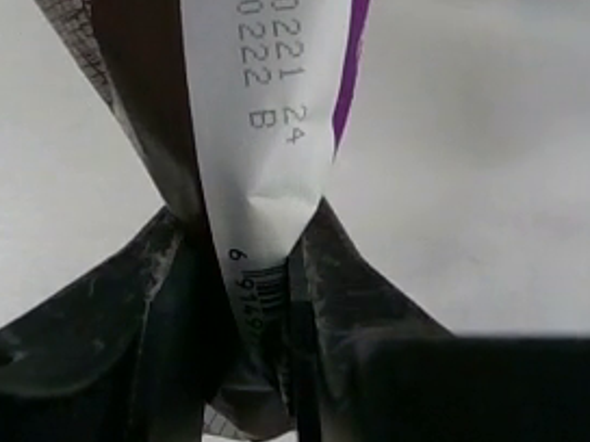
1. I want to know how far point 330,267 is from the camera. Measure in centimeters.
10.5 centimeters
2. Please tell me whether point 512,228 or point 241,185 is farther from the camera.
Point 512,228
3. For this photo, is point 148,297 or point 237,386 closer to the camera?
Point 148,297
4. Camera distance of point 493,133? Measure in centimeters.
56.2 centimeters
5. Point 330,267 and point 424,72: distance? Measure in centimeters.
40.6 centimeters
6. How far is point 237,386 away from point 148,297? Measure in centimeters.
3.4 centimeters
